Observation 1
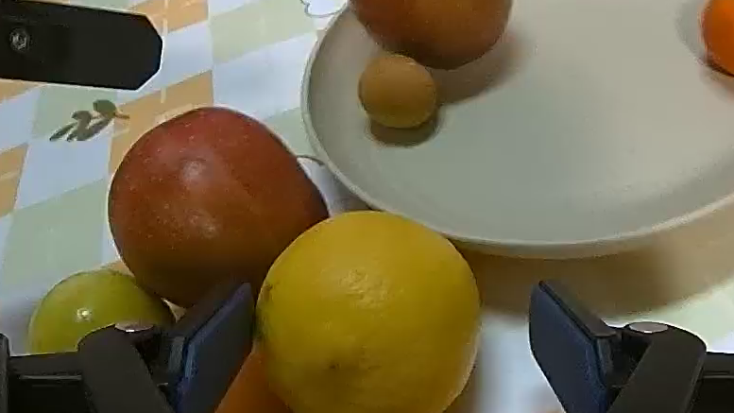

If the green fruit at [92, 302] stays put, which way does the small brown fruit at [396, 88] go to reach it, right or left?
left

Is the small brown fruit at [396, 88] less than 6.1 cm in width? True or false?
true

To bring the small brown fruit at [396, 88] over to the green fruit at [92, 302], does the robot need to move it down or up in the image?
down

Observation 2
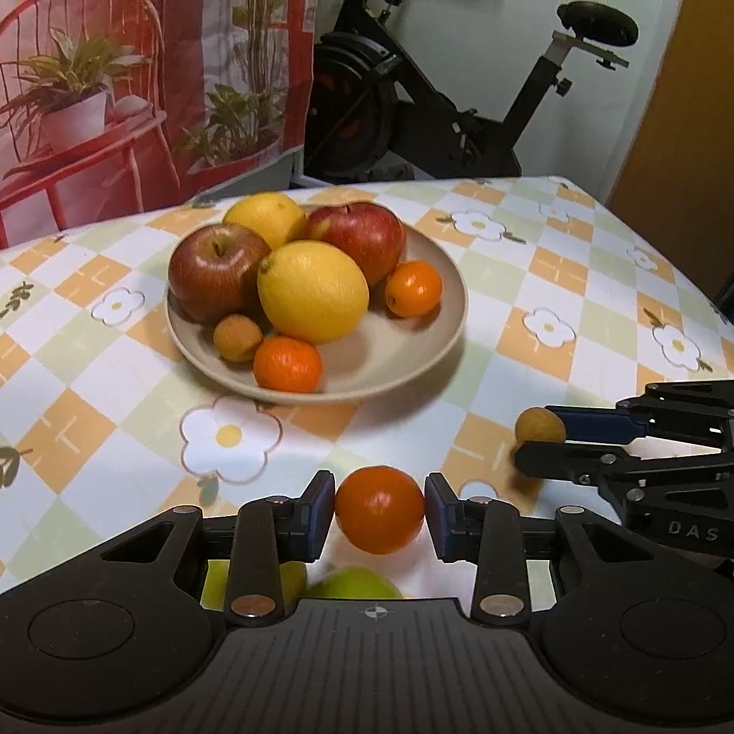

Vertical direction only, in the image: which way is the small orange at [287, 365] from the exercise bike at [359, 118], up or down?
down

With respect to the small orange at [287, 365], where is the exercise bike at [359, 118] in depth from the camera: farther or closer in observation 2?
farther

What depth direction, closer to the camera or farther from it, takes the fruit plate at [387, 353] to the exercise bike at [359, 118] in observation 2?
farther

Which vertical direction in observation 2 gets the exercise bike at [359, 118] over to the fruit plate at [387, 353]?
down

